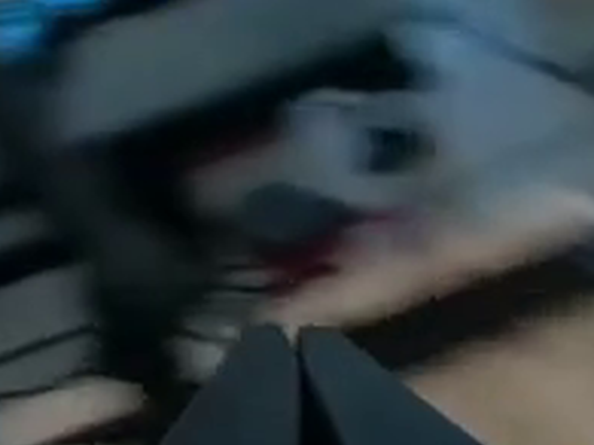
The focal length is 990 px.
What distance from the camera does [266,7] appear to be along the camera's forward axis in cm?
143.9

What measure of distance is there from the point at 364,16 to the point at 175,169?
0.988 ft

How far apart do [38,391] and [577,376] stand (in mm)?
486

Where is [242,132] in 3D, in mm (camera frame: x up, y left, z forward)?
(102, 65, 1129)

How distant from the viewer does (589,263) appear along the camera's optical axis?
0.816m

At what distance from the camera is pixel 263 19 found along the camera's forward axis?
136.3 centimetres

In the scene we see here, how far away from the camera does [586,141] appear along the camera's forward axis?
3.265 m

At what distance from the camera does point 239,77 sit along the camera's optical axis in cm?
113.8

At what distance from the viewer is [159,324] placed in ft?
2.343

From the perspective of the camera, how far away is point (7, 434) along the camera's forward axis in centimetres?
85.7

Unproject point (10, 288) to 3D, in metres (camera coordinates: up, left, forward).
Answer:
(-0.079, 0.346, 1.168)

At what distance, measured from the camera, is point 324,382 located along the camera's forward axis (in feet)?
0.301

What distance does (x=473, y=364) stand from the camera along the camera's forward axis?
76.7 cm

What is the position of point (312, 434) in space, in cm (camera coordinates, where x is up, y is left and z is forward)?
(-1.9, -0.1, 8.9)
